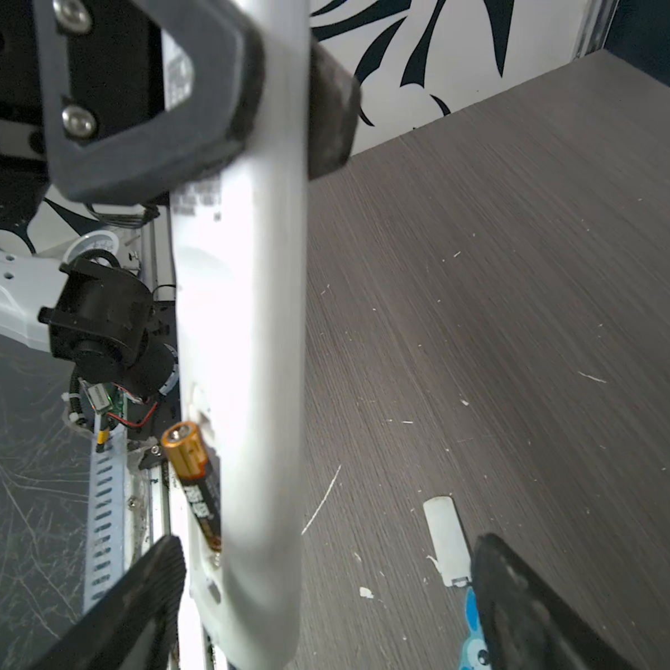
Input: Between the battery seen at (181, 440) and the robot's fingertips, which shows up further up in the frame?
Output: The battery seen at (181, 440)
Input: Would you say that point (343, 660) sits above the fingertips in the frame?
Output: No
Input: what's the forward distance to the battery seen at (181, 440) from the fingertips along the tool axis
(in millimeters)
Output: About 20 mm
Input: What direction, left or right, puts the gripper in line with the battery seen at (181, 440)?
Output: Left
